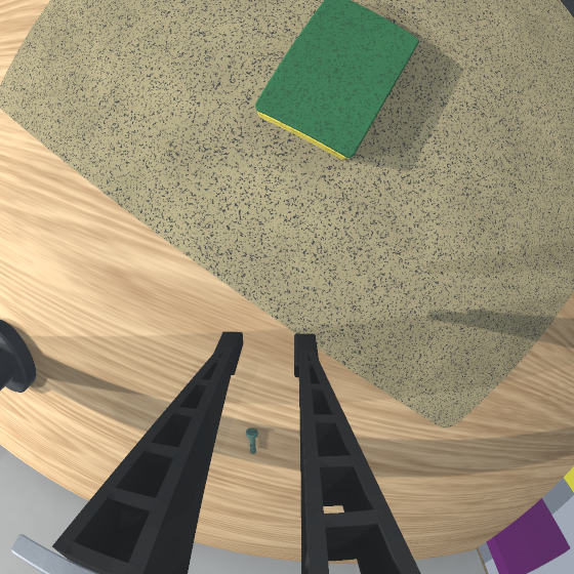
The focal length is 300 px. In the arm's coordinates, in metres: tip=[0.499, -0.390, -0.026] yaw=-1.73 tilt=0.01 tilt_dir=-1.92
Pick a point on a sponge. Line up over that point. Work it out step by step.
Sponge: pixel (336, 76)
Where the gripper would land: (274, 287)
Error right in the image ≈ 0.036 m
Error up in the image ≈ 0.138 m
Image right, in the arm's axes = (cos(yaw), sin(yaw)) = (cos(-1.73), sin(-1.73)) = (-0.159, -0.987)
Image up, in the arm's axes = (-sin(yaw), cos(yaw)) = (0.987, -0.159)
Move = error right × image right + error up × image up = 0.036 × (-0.159, -0.987) + 0.138 × (0.987, -0.159) = (0.130, -0.057) m
New position = tip + move = (0.499, -0.390) + (0.130, -0.057) = (0.629, -0.447) m
Distance to move = √(0.130² + (-0.057)²) = 0.142 m
Already lined up (within 0.02 m)? 0.142 ≥ 0.02, so no
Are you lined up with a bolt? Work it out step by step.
Bolt: pixel (252, 434)
Where the gripper would land: (274, 287)
Error right in the image ≈ -0.020 m
Error up in the image ≈ -0.139 m
Image right, in the arm's axes = (cos(yaw), sin(yaw)) = (cos(-1.73), sin(-1.73)) = (-0.159, -0.987)
Image up, in the arm's axes = (-sin(yaw), cos(yaw)) = (0.987, -0.159)
Move = error right × image right + error up × image up = -0.020 × (-0.159, -0.987) + (-0.139) × (0.987, -0.159) = (-0.134, 0.042) m
New position = tip + move = (0.499, -0.390) + (-0.134, 0.042) = (0.365, -0.348) m
Distance to move = √((-0.134)² + 0.042²) = 0.140 m
Lined up (within 0.02 m)? 0.140 ≥ 0.02, so no
